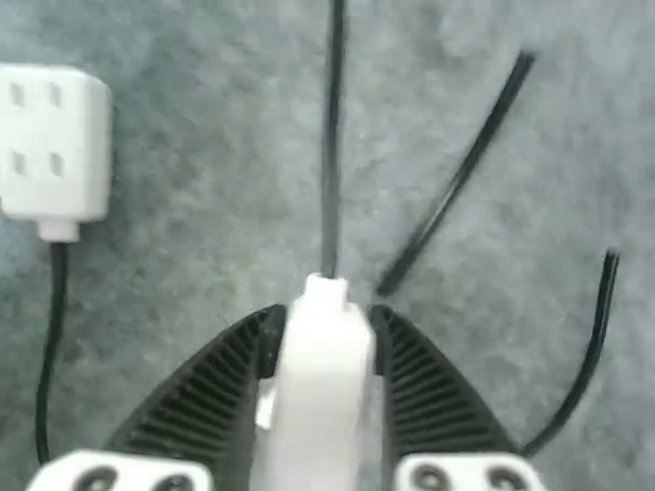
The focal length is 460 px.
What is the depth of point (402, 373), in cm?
10.1
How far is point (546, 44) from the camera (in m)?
0.176
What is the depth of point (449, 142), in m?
0.176
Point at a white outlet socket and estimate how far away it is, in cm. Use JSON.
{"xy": [51, 138], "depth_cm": 14.8}
